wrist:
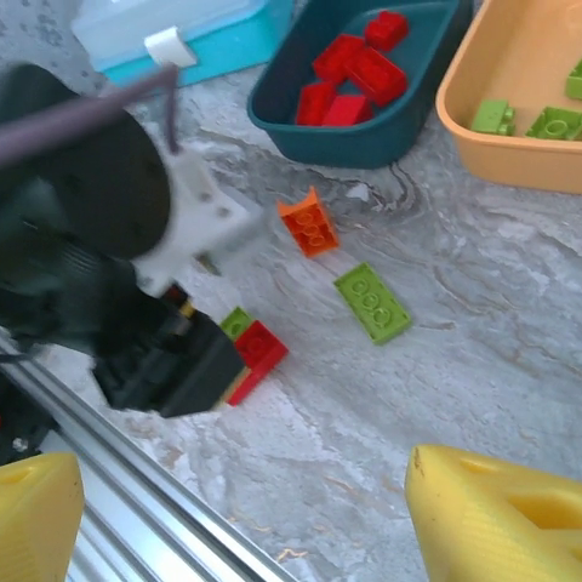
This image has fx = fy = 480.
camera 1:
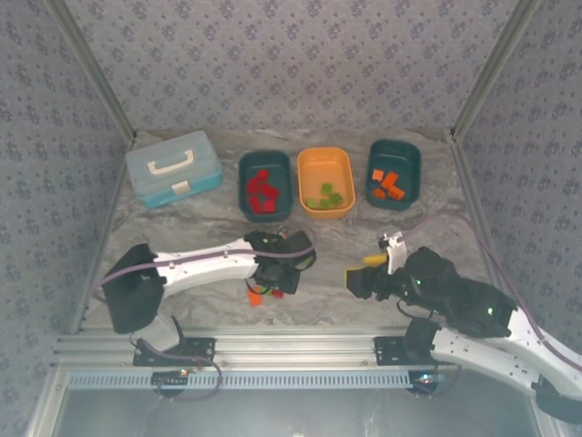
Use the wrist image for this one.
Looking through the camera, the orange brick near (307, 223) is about 38.2 cm away.
